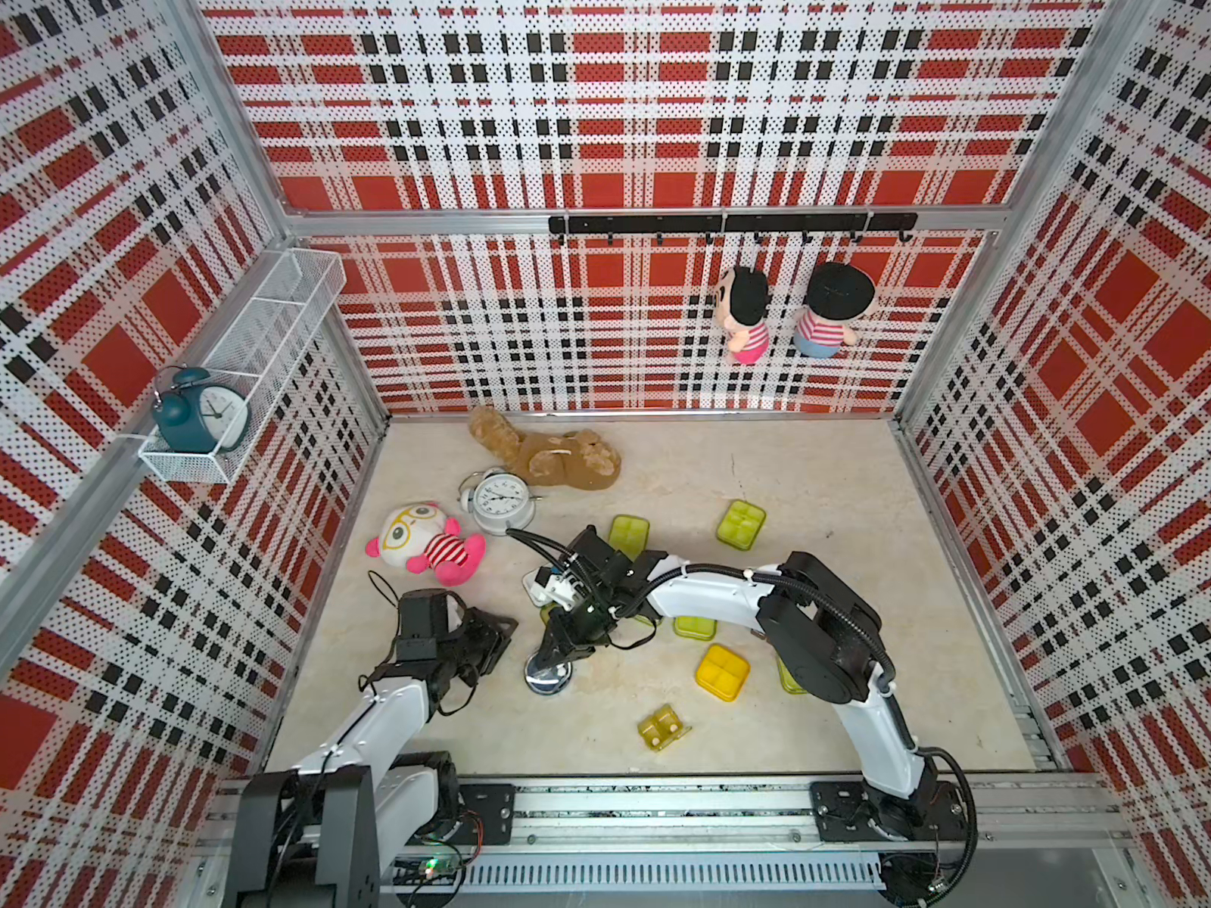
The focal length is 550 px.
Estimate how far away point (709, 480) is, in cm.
112.6
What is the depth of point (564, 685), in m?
0.851
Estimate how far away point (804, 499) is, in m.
1.105
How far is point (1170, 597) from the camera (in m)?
0.677
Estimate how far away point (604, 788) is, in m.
0.783
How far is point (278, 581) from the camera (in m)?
0.920
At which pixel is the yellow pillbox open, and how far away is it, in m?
(722, 673), 0.865 m
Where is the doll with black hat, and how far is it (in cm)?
(838, 293), 94.6 cm
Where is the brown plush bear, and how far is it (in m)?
(578, 459), 1.035 m
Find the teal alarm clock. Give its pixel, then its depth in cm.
(191, 414), 62.2 cm
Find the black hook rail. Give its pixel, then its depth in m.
(902, 222), 0.902 m
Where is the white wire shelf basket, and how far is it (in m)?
(221, 418), 0.663 m
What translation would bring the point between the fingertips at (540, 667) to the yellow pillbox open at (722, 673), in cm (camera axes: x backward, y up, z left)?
-2.5, -1.8, -28.1
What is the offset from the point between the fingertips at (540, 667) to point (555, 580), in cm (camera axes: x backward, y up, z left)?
-0.6, 13.1, -2.2
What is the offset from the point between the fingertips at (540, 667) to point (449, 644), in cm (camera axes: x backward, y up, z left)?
8.4, 6.2, 11.1
